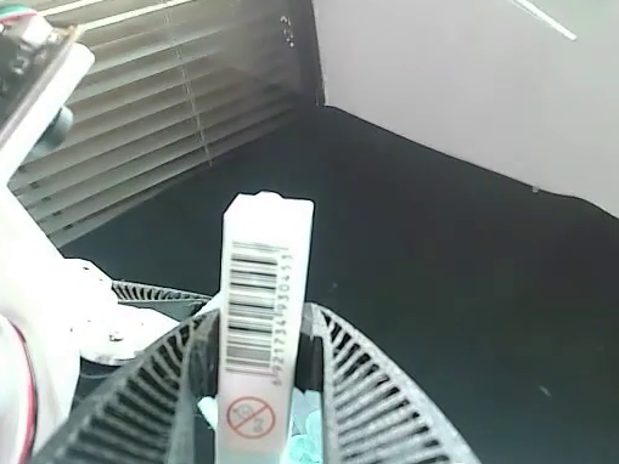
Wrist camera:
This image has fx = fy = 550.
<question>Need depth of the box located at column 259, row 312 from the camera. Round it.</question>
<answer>About 12 cm.</answer>
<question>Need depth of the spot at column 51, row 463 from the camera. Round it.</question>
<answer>About 8 cm.</answer>
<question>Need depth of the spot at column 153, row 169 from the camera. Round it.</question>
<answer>About 72 cm.</answer>
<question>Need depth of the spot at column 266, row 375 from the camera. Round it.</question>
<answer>About 12 cm.</answer>
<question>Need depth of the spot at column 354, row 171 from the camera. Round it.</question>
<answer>About 70 cm.</answer>
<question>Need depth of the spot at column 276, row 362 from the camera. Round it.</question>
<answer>About 12 cm.</answer>
